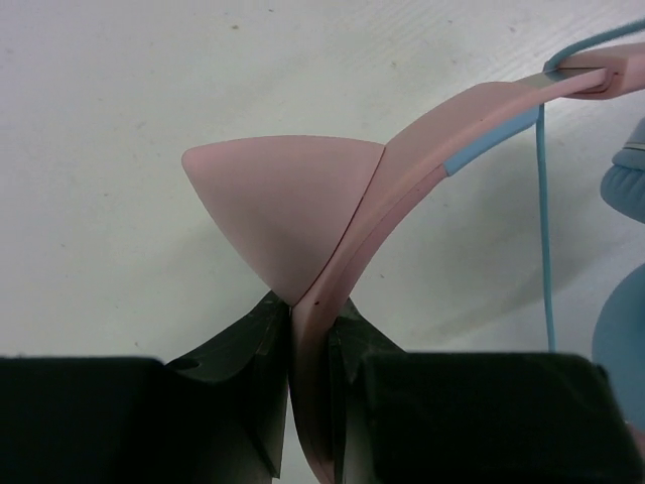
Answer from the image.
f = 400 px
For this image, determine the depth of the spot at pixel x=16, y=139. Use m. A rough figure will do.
0.29 meters.

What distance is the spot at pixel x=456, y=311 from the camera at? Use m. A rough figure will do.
0.25 meters.

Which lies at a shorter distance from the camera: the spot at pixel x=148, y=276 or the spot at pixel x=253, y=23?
The spot at pixel x=253, y=23.

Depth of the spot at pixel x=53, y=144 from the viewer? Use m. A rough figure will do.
0.28 meters.

